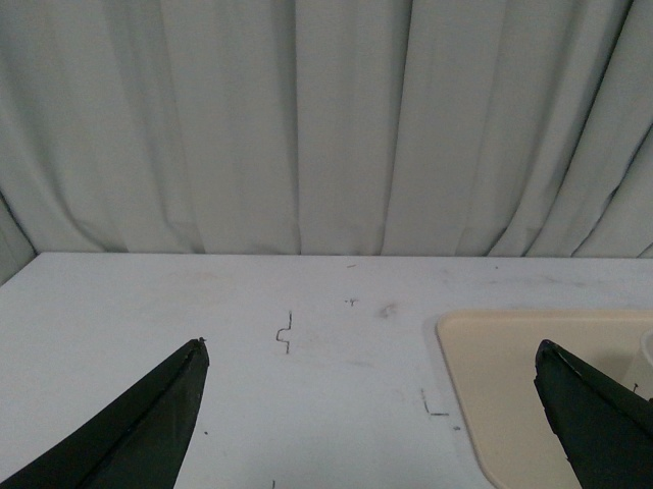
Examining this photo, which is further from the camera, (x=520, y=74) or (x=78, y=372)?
(x=520, y=74)

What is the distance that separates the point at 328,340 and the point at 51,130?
421mm

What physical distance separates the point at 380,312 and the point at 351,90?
0.266 meters

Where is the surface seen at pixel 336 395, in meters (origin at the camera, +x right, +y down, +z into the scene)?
(0.010, 0.143, 0.399)

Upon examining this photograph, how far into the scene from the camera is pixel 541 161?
20.08 inches

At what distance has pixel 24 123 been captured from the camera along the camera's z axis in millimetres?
483

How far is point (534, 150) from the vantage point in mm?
509

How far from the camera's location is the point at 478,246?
0.612 metres

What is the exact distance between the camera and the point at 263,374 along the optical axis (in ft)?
1.382

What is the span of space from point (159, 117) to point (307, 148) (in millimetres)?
182

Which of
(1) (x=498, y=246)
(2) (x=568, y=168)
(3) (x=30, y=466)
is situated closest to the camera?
(3) (x=30, y=466)

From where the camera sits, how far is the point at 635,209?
0.559 meters

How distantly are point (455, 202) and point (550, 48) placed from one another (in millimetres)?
203

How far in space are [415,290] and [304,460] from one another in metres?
0.278

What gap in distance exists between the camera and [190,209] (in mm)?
568

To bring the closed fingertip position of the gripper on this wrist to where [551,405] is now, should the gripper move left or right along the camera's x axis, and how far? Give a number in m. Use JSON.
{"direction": "right", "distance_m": 0.043}

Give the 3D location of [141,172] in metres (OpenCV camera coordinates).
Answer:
(-0.238, -0.100, 0.521)

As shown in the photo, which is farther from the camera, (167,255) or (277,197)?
(167,255)

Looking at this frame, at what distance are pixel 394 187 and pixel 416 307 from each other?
157mm

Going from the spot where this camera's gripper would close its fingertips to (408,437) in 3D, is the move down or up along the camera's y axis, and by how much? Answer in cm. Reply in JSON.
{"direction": "down", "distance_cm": 14.5}

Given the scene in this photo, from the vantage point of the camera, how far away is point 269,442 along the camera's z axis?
0.354 metres

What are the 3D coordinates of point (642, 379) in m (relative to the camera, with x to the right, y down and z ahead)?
(0.258, 0.106, 0.330)

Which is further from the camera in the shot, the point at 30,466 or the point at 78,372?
the point at 78,372

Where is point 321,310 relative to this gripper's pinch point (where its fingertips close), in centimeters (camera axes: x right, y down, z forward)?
(-1.4, 5.3, 41.0)

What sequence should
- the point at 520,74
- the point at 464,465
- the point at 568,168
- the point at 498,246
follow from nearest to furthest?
the point at 464,465 < the point at 520,74 < the point at 568,168 < the point at 498,246

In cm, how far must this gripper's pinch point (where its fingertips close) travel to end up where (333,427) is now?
30.1

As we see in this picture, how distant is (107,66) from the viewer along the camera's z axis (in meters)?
0.441
